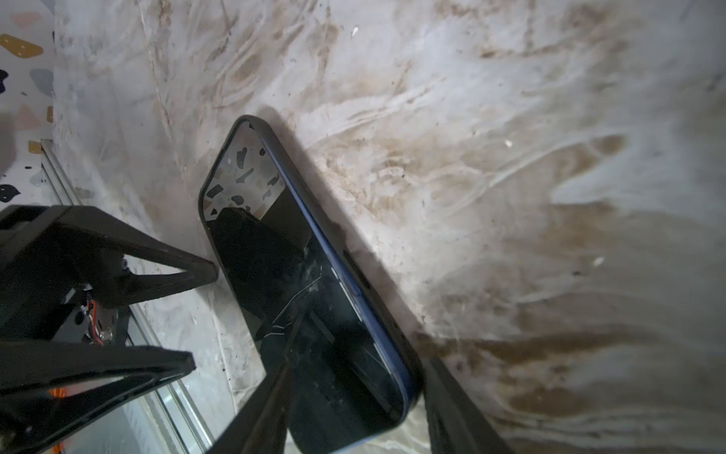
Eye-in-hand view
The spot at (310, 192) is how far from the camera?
12.2 centimetres
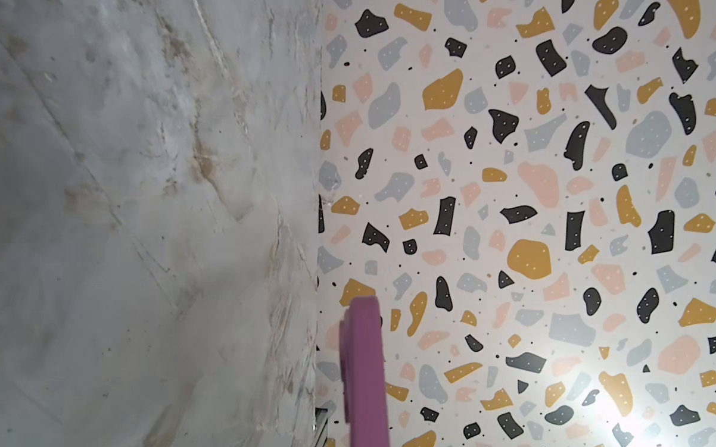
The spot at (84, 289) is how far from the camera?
16.6 centimetres
